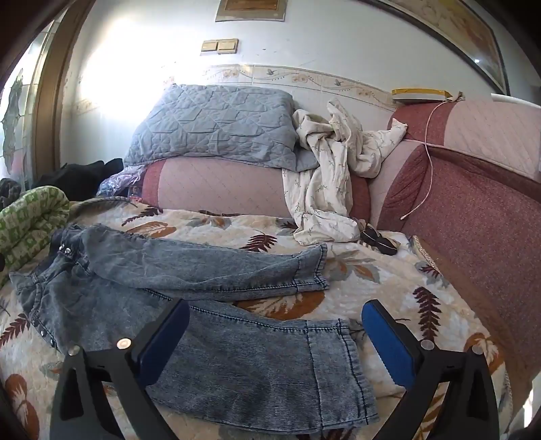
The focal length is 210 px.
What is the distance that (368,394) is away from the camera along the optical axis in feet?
0.512

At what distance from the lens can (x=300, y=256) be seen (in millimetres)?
362

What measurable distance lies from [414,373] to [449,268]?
0.546 metres

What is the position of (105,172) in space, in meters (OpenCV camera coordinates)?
(-0.759, -0.296, 0.672)

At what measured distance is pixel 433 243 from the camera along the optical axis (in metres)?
0.506

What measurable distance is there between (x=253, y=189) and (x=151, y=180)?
36.0 cm

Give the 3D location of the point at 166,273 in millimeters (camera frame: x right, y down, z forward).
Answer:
(-180, 59, 312)

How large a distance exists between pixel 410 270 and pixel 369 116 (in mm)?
735

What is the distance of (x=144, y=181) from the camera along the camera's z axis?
61.9cm

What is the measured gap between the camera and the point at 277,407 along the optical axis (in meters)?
0.146

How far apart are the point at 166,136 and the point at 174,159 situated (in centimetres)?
8.8

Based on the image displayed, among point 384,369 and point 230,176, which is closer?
point 384,369

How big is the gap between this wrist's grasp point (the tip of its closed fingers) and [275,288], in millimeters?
208

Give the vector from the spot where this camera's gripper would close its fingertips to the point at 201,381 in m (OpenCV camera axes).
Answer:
(-0.076, 0.112, 0.039)

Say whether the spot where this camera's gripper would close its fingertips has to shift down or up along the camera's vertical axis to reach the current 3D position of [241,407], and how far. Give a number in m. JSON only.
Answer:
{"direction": "down", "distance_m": 0.124}

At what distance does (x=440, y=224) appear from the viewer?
492 mm

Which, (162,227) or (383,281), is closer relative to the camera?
(383,281)

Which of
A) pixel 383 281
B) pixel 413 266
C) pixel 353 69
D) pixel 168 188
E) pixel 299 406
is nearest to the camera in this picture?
pixel 299 406

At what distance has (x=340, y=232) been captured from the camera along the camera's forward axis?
0.523 metres

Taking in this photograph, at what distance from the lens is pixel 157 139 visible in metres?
0.552

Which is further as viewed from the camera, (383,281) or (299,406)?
(383,281)

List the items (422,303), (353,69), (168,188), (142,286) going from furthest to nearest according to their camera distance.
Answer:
1. (353,69)
2. (168,188)
3. (422,303)
4. (142,286)

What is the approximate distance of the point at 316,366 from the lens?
20.4 cm

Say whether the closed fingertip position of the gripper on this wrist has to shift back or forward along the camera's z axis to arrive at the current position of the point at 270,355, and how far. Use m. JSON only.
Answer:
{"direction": "forward", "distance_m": 0.086}

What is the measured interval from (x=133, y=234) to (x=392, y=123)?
99.7 centimetres

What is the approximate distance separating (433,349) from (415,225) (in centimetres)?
71.1

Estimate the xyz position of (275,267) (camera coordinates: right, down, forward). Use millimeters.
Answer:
(2, 48, 336)
